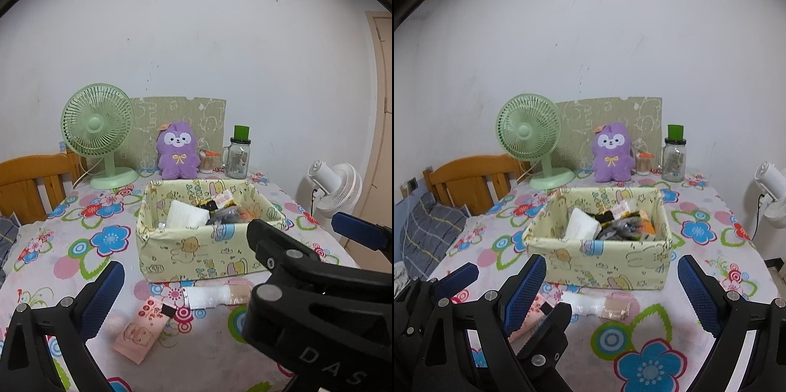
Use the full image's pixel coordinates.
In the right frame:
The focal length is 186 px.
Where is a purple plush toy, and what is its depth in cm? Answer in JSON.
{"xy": [611, 152], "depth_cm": 58.7}
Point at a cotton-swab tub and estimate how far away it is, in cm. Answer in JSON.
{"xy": [643, 162], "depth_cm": 62.8}
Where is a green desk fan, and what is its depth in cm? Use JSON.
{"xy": [531, 135], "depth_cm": 47.1}
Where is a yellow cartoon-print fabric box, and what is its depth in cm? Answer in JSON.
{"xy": [607, 262], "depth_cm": 22.2}
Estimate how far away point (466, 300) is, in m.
0.221
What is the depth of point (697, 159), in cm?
67.7
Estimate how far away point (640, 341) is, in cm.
18.7
